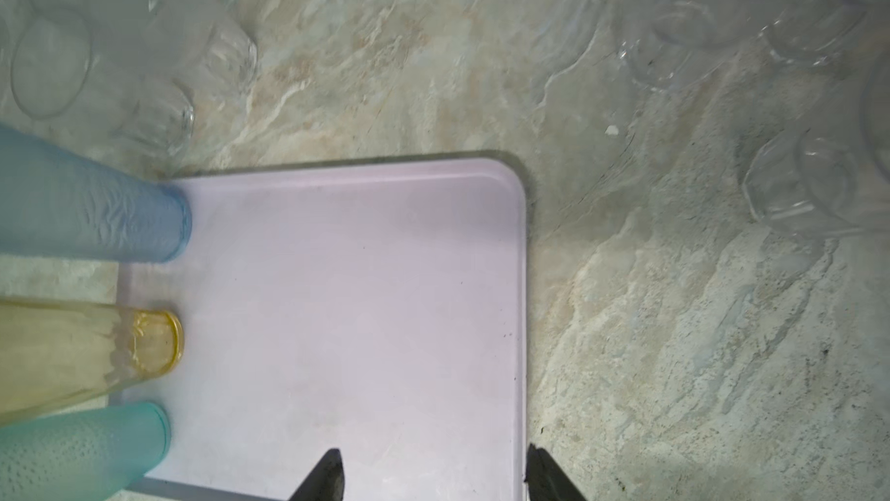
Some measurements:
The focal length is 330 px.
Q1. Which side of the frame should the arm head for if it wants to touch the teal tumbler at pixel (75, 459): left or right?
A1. left

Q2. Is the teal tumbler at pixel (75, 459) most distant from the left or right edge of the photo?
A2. right

